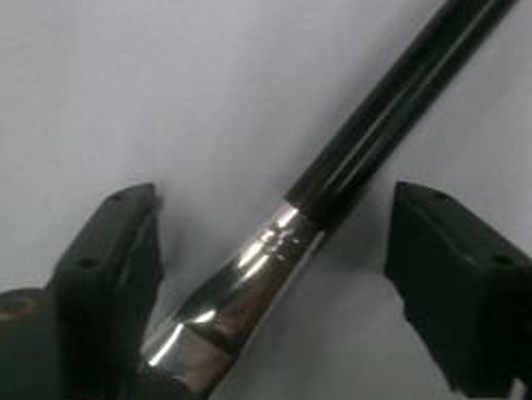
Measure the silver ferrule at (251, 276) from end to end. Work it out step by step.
Physical size ≈ 4.1 cm
Opposite edges: (172, 374), (302, 215)
Size in the image = √((302 - 172)² + (374 - 215)²) = 205 px
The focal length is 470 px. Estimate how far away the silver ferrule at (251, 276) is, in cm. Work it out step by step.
Distance from the camera = focal length · physical size / size in the image = 470 · 4.1 / 205 = 9.4 cm
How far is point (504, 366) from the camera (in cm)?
6.9
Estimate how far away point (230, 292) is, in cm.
9.9
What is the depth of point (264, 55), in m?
0.11
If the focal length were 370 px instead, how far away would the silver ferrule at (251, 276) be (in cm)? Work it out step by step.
Distance from the camera = focal length · physical size / size in the image = 370 · 4.1 / 205 = 7.4 cm
